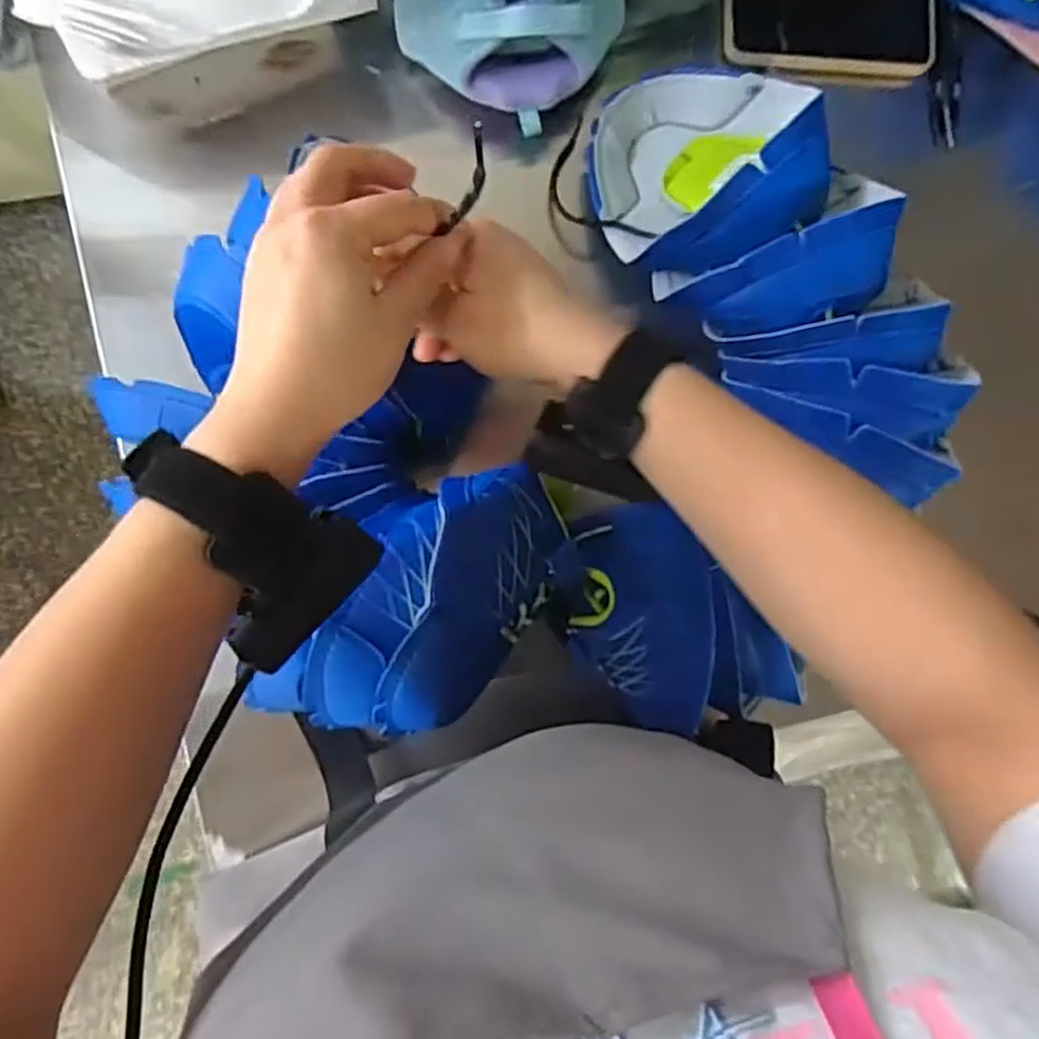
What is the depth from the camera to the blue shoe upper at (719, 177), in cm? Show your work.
Edges: (586, 171), (831, 171)
True size parallel to the image plane ≈ 16.5 cm
Size in the image = 831 − 586 = 245 px
Focal length ≈ 750 px
Depth = focal length × true size / size in the image = 750 × 16.5 / 245 = 50.5 cm
